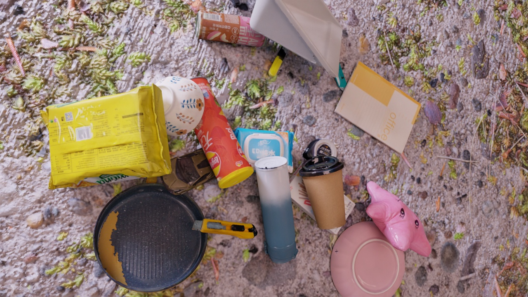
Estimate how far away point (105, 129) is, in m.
0.62
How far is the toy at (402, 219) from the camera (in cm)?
83.5
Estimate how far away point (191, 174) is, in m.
0.70
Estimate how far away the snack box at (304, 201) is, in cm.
84.0
